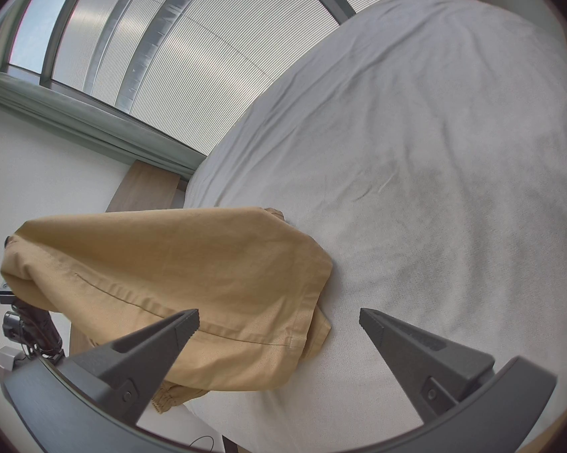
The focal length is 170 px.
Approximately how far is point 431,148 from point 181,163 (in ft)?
4.659

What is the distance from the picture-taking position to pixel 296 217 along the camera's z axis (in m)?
0.333

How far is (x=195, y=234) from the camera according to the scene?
18.1 cm

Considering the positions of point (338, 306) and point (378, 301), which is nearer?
point (378, 301)

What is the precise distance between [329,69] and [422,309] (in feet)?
2.211

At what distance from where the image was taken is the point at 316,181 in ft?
1.063

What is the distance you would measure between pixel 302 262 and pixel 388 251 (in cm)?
11.3

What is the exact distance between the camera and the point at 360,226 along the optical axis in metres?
0.238

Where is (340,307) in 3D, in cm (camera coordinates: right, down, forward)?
(8.0, 11.2, 22.2)

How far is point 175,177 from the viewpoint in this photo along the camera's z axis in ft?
3.947

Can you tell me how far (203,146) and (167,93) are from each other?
0.480 meters

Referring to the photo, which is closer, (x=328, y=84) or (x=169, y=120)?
(x=328, y=84)

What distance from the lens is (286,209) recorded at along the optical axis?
36.0 cm

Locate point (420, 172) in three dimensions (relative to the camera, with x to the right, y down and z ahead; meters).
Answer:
(0.185, -0.072, 0.192)

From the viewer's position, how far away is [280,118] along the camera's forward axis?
531 mm

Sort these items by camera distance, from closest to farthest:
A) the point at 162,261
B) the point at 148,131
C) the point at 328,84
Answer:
the point at 162,261 < the point at 328,84 < the point at 148,131

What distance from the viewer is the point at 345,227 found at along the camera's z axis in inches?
10.02

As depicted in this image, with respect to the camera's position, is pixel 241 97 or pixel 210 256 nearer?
pixel 210 256

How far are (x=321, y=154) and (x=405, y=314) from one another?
0.312 meters

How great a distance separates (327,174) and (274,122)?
1.234ft

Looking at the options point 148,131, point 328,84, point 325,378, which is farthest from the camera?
point 148,131

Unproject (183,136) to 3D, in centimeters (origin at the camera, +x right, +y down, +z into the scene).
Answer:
(-75.0, -67.9, 109.7)

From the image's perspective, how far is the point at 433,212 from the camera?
0.171 metres
